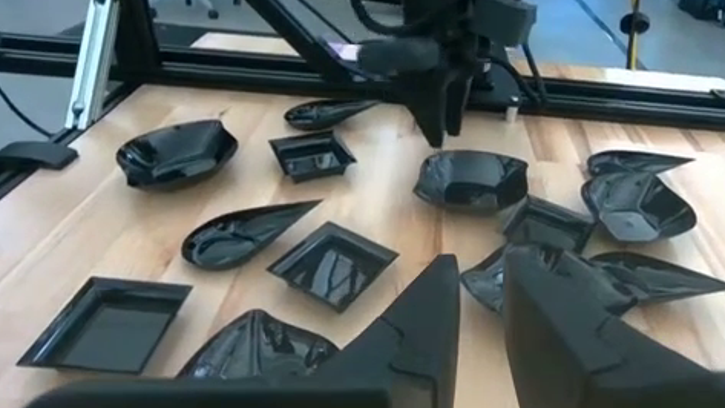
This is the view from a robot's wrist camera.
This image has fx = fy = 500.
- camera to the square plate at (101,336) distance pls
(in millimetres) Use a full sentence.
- The depth of the square plate at (101,336) is 274 mm.
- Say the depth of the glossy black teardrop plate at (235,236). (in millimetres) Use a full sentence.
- From the viewpoint of this photo, the glossy black teardrop plate at (235,236) is 346 mm away.
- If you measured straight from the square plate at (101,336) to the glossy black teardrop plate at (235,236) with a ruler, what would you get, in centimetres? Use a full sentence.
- The straight-line distance between the square plate at (101,336) and the glossy black teardrop plate at (235,236) is 9.8 cm.
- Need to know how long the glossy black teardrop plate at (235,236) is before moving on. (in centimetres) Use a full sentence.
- The longest side of the glossy black teardrop plate at (235,236) is approximately 8.9 cm.
